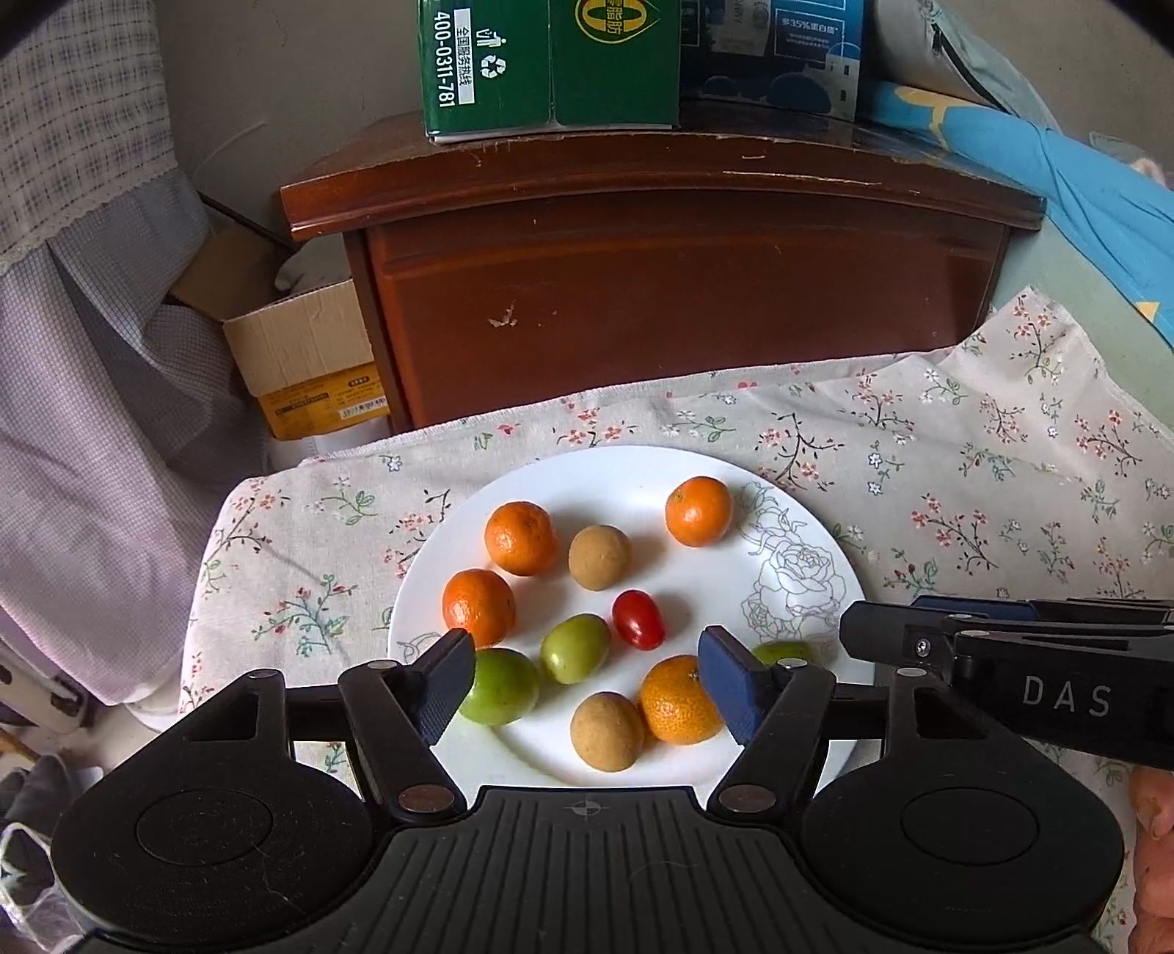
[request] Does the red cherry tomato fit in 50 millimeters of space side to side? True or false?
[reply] true
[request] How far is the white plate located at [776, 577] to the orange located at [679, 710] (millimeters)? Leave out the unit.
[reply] 92
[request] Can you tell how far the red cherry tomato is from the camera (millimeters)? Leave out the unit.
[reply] 218
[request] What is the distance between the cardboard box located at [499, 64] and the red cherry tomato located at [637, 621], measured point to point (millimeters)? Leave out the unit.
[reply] 247
